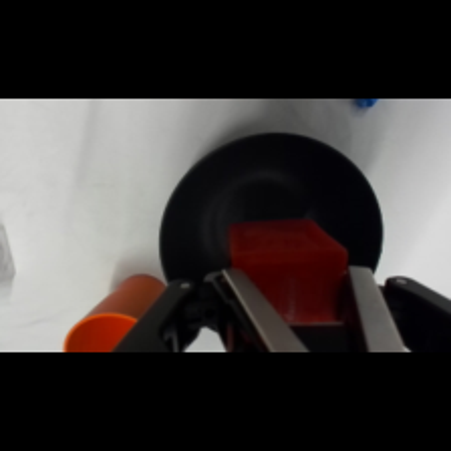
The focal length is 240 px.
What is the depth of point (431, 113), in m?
0.226
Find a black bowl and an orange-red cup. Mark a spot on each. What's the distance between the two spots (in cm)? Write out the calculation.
Black bowl: at (260, 178), depth ~ 23.2 cm
Orange-red cup: at (109, 315), depth ~ 18.5 cm
Offset in the image plane ~ 16.6 cm
Depth offset = 23.2 - 18.5 = 4.7 cm
Straight-line distance = sqrt(offset in the image plane**2 + depth offset**2) = sqrt(16.6**2 + 4.7**2) = 17.3 cm
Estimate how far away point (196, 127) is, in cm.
22.4
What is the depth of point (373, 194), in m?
0.180
